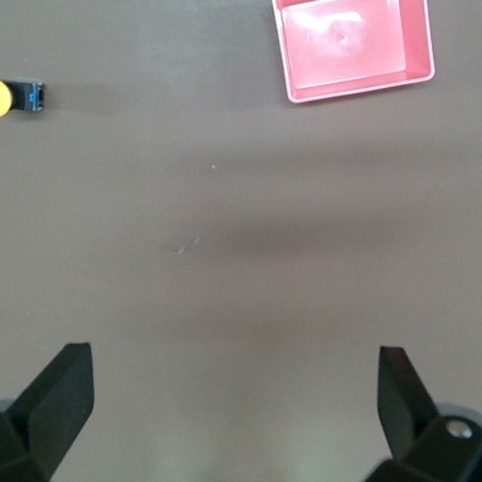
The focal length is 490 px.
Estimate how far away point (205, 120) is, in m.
0.552
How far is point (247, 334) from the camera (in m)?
0.612
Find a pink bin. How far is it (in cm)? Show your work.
Pixel: (354, 34)
Endpoints: (280, 46), (428, 20)
Apparent span = sqrt((428 - 280)^2 + (46 - 20)^2) = 150 px
Real span ≈ 15.5 cm
Distance from the camera = focal length * real span / apparent span = 490 * 15.5 / 150 = 50.6 cm
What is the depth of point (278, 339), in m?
0.613
